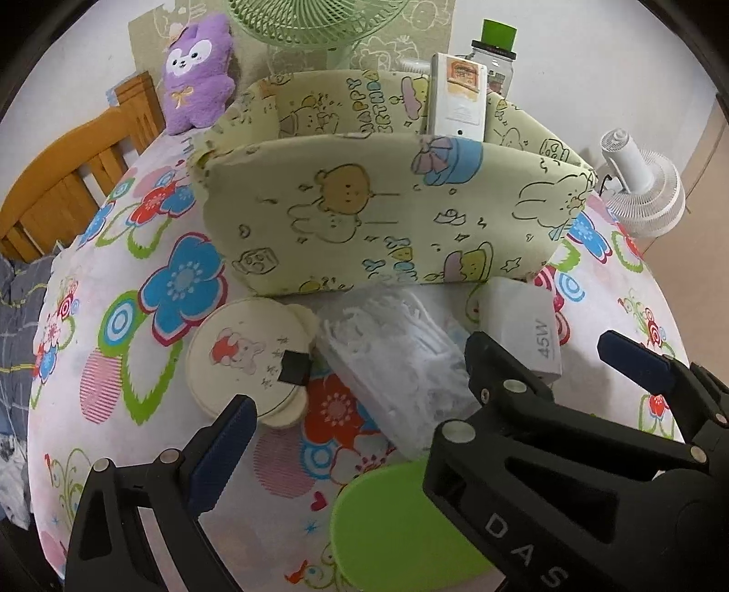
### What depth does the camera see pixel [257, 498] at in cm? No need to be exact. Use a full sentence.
The estimated depth of pixel [257, 498] from the camera is 11 centimetres.

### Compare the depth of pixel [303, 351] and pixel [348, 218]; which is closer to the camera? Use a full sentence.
Comparing how far pixel [303, 351] and pixel [348, 218] are from the camera, the nearer is pixel [348, 218].

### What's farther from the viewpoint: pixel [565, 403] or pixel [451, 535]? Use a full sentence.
Comparing pixel [565, 403] with pixel [451, 535], the object at greater depth is pixel [565, 403].

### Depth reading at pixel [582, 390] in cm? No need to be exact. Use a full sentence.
The distance from the camera to pixel [582, 390] is 14 centimetres.

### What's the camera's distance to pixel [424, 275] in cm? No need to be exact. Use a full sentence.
The depth at pixel [424, 275] is 16 centimetres.

